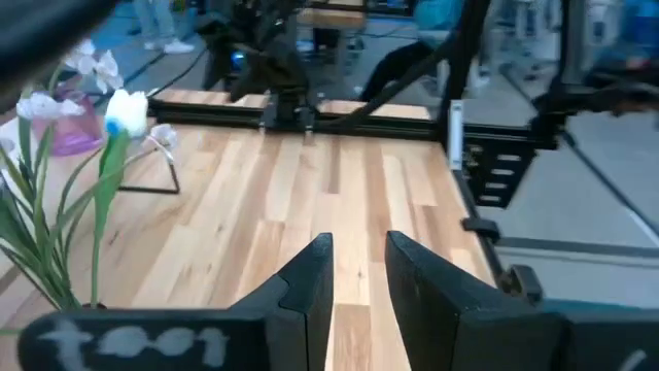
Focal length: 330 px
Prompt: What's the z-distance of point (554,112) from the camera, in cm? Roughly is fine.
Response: 74

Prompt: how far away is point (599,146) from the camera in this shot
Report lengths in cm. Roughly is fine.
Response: 263

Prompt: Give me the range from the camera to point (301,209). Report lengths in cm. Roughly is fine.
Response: 59

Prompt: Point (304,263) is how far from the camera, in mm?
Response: 80

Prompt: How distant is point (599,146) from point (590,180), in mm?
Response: 572

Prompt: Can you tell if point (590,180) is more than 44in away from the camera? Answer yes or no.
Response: yes

